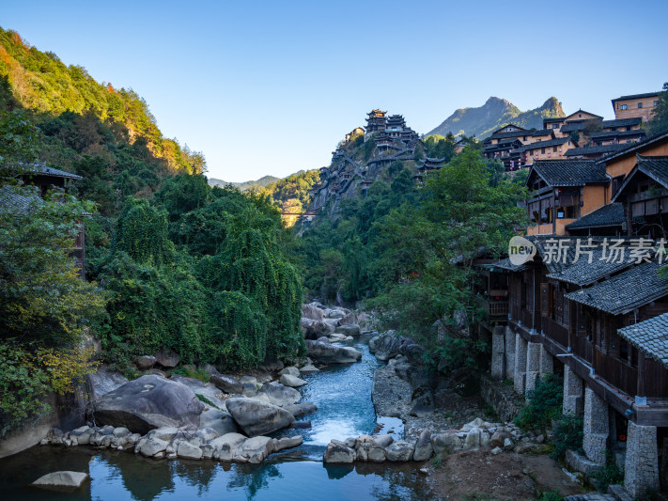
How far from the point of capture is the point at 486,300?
875 inches

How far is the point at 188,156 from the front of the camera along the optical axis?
236 feet

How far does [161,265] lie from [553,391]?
2019 centimetres

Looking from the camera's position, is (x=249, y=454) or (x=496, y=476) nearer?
(x=496, y=476)

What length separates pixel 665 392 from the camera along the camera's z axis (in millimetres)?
9861

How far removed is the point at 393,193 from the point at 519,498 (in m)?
53.6

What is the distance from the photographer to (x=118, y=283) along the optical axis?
22.1 meters

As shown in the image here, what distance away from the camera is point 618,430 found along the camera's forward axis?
12.4 meters

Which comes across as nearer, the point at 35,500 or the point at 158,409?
the point at 35,500

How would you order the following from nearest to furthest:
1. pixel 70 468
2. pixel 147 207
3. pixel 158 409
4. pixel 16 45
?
1. pixel 70 468
2. pixel 158 409
3. pixel 147 207
4. pixel 16 45

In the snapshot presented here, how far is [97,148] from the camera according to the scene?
139 feet

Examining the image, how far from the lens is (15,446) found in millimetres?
15499

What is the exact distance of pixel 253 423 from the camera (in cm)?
1800

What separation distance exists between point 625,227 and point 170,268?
22.4 meters

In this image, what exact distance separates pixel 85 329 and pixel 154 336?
3.41 meters

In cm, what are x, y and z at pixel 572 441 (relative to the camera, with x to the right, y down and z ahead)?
(680, 543, 1318)

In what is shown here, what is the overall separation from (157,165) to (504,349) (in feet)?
140

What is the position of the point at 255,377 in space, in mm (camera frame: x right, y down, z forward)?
(-4342, 6990, 25773)

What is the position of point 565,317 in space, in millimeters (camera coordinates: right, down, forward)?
(7566, 2182, 15143)

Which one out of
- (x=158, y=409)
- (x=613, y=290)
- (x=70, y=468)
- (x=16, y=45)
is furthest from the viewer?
(x=16, y=45)

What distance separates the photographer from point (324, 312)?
148 ft

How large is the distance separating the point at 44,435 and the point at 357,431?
11442 mm

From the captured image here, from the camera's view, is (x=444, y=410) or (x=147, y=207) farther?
(x=147, y=207)
